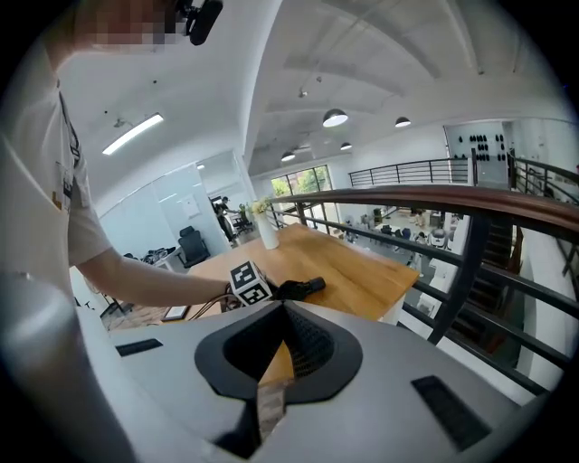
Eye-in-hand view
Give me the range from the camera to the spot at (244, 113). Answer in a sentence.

The distance between the camera and the spot at (244, 113) comes out to 165cm.

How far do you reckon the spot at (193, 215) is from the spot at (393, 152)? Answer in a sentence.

The 3D distance between the spot at (193, 215) and the spot at (393, 152) comes to 786cm.

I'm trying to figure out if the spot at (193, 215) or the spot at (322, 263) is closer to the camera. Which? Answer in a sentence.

Comparing the spot at (193, 215) and the spot at (322, 263), the smaller distance from the camera belongs to the spot at (322, 263).

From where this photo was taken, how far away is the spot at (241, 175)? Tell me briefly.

The spot at (241, 175) appears at a camera distance of 301cm.

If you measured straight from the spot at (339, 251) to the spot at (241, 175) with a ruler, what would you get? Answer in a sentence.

A string stretched from the spot at (339, 251) to the spot at (241, 175) would measure 310cm.

